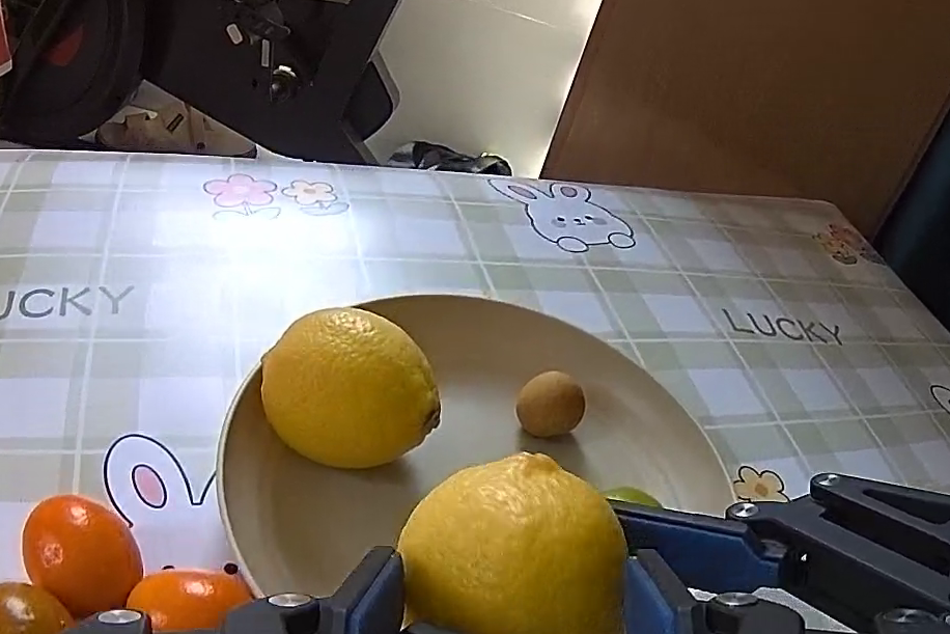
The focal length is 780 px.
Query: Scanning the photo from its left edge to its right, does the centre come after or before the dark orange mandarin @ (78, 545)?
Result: after
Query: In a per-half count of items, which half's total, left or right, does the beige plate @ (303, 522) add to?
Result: left
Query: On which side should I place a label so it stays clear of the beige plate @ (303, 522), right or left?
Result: right
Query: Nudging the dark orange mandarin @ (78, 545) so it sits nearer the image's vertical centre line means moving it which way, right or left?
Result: right
